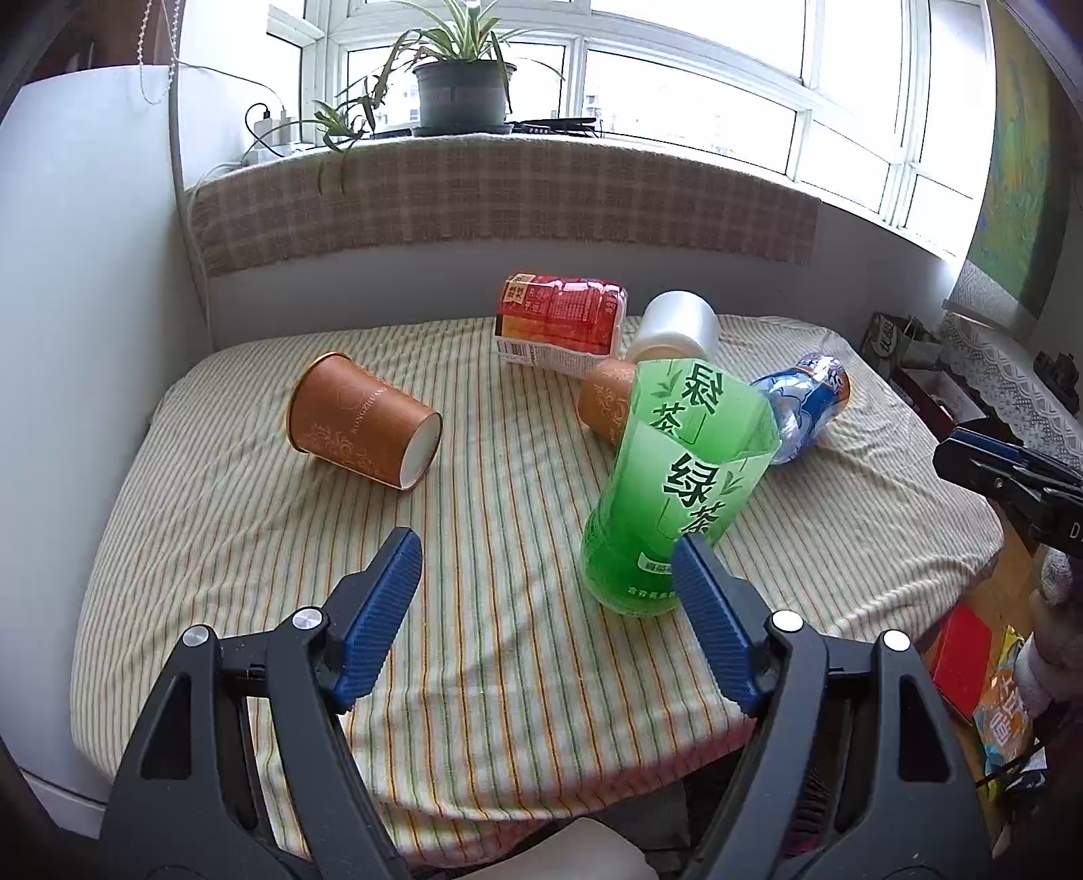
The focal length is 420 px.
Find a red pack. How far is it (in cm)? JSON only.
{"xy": [559, 315], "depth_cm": 30.3}
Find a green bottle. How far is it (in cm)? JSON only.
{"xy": [667, 501], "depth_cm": 13.8}
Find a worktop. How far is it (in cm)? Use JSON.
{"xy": [224, 556], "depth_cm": 19.1}
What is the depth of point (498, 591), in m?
0.203
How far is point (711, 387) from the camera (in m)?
0.158
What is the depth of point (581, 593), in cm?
20.6
